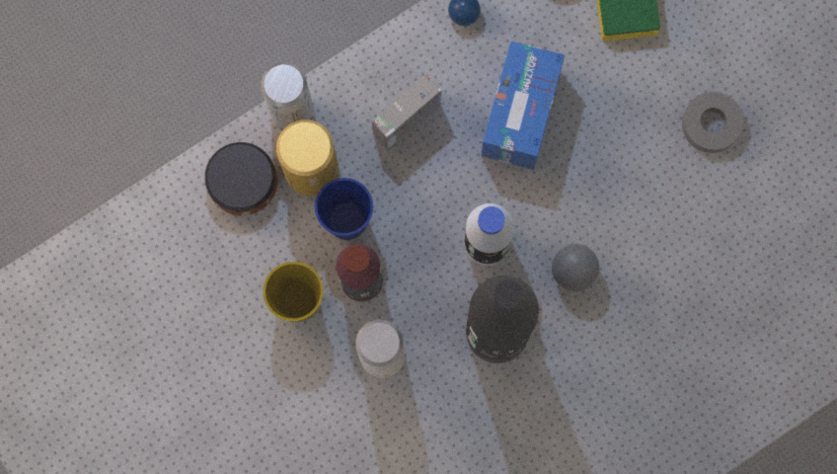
distance from camera to the bottle located at (359, 272): 1.96 m
point (705, 106) camera depth: 2.13 m
the bottle located at (359, 272)–the can located at (380, 349) distance: 0.09 m
Euclidean point (716, 100)–point (413, 357): 0.48 m
straight-line distance point (705, 106) to point (334, 164): 0.46 m
point (334, 164) depth estimate: 2.06 m
the can located at (380, 349) z distance from camera: 1.96 m
